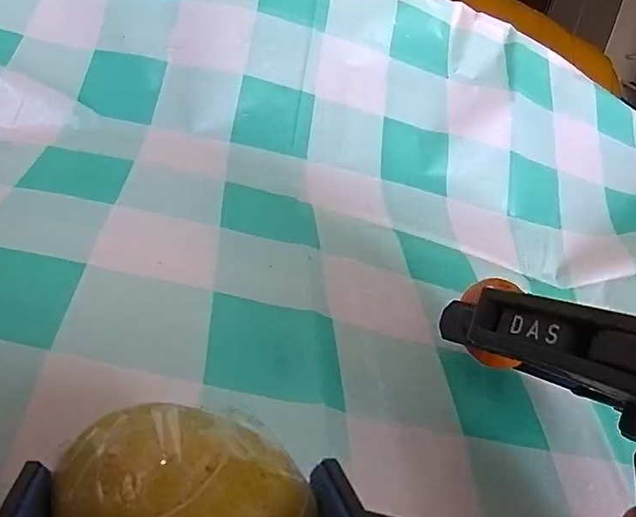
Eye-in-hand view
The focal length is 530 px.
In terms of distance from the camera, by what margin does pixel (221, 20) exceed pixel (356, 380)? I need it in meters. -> 0.16 meters
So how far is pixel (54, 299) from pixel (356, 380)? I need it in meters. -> 0.13 meters
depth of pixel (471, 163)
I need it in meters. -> 0.41 meters
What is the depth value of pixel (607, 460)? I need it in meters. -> 0.24 meters
